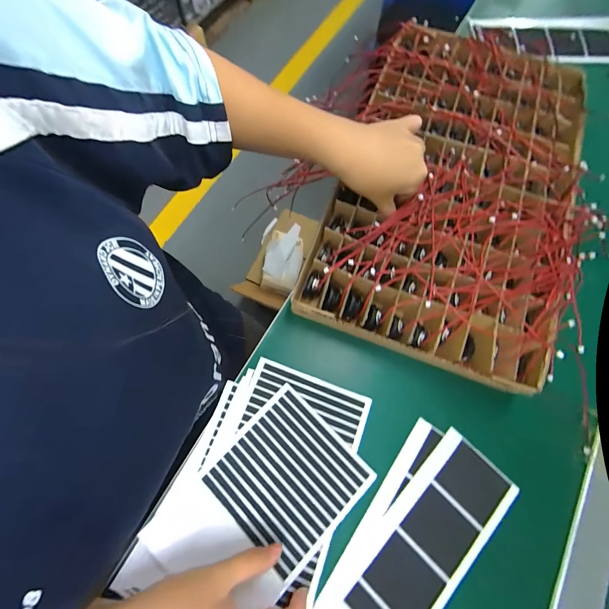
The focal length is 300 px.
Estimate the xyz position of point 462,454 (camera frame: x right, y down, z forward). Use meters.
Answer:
(0.157, 0.149, 0.300)

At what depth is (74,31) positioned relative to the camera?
17.0 cm

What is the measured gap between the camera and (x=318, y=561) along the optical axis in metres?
0.27

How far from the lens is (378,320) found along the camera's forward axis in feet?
1.02

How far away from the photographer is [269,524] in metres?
0.28

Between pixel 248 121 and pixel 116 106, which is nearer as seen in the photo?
pixel 116 106

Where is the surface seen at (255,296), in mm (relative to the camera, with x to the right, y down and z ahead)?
(-124, -20, 762)

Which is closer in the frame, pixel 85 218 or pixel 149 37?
pixel 85 218

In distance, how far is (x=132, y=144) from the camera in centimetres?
21.3

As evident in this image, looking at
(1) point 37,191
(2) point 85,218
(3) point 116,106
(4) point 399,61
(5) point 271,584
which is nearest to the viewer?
(1) point 37,191

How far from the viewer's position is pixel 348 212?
0.34 metres

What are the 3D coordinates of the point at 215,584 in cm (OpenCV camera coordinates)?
(-6.4, 20.2, 21.8)

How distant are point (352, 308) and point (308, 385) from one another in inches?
3.67

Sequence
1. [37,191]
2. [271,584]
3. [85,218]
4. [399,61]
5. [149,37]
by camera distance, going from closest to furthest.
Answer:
[37,191]
[85,218]
[149,37]
[271,584]
[399,61]

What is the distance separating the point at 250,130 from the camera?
291 millimetres

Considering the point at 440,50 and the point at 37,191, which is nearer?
the point at 37,191

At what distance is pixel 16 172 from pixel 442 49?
20.19 inches

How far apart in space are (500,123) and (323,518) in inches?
18.87

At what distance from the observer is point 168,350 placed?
0.24 meters

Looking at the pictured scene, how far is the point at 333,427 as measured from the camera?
303 mm

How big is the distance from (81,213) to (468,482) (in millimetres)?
383

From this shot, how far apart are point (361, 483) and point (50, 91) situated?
363 mm

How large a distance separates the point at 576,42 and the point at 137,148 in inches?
27.15
